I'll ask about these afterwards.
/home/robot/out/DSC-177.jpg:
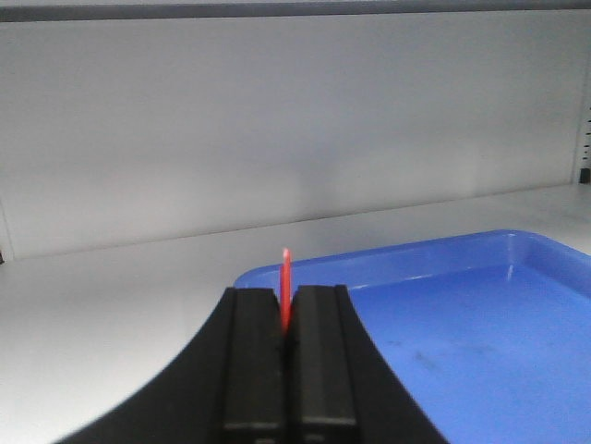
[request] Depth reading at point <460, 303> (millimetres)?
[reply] 400 millimeters.
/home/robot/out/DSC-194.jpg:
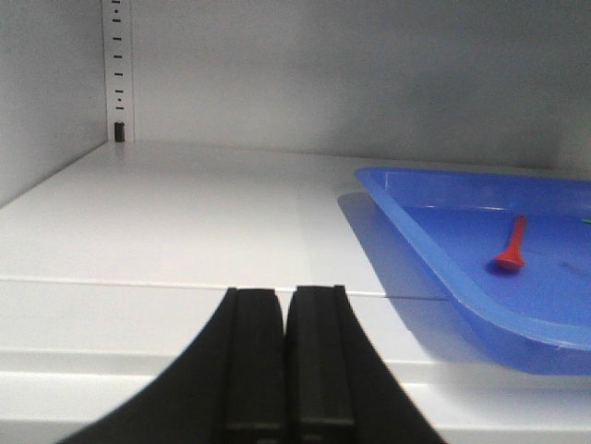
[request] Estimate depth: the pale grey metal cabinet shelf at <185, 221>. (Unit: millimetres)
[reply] 326 millimeters.
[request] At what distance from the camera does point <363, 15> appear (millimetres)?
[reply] 533 millimeters.
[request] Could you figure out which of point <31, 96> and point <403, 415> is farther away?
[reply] Point <31, 96>.
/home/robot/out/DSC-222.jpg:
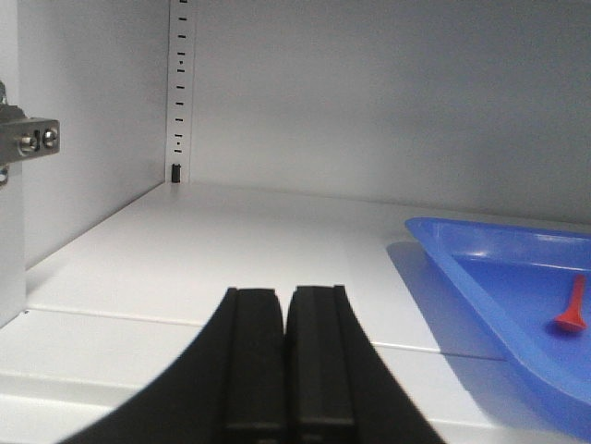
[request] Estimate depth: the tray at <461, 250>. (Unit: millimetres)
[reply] 381 millimeters.
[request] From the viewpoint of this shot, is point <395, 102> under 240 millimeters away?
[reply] Nope.
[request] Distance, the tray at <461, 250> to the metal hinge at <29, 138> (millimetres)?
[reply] 324 millimeters.
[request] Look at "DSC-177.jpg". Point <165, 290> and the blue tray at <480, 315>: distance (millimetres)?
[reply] 292 millimeters.
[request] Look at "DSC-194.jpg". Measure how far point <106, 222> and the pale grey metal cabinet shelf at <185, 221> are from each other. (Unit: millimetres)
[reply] 52 millimeters.
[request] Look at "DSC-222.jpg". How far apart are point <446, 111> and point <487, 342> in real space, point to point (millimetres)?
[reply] 365 millimeters.
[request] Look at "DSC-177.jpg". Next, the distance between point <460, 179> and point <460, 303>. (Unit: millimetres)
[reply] 319 millimeters.
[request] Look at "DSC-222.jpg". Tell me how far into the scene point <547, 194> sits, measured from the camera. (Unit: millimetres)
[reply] 574 millimeters.
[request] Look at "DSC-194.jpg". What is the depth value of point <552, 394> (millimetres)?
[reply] 184 millimeters.
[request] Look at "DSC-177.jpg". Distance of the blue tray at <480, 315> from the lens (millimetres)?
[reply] 382 millimeters.
